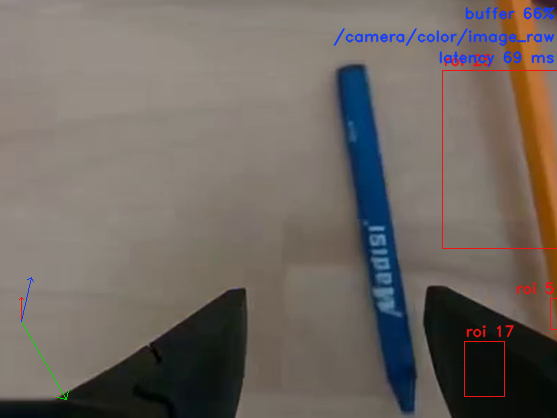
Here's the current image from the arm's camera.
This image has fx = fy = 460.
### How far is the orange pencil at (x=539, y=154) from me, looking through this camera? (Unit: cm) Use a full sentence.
From the viewpoint of this photo, the orange pencil at (x=539, y=154) is 11.0 cm away.

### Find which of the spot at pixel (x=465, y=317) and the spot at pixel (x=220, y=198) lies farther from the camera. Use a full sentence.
Seen from the camera, of the spot at pixel (x=465, y=317) and the spot at pixel (x=220, y=198) the further one is the spot at pixel (x=220, y=198).

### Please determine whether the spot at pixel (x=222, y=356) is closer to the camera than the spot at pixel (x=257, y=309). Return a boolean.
True

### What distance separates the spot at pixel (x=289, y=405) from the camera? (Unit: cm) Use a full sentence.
The camera is separated from the spot at pixel (x=289, y=405) by 11.4 cm.

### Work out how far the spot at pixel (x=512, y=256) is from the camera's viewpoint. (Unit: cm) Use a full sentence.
Looking through the camera, the spot at pixel (x=512, y=256) is about 11.4 cm away.

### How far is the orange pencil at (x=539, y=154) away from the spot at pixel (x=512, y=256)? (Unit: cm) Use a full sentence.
As the crow flies, the orange pencil at (x=539, y=154) to the spot at pixel (x=512, y=256) is 2.6 cm.

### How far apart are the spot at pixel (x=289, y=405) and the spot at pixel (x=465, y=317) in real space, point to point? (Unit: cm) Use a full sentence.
The vector from the spot at pixel (x=289, y=405) to the spot at pixel (x=465, y=317) has a length of 5.3 cm.

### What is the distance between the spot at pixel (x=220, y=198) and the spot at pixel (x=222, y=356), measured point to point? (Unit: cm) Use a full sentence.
In the real scene, the spot at pixel (x=220, y=198) and the spot at pixel (x=222, y=356) are separated by 4.5 cm, point to point.

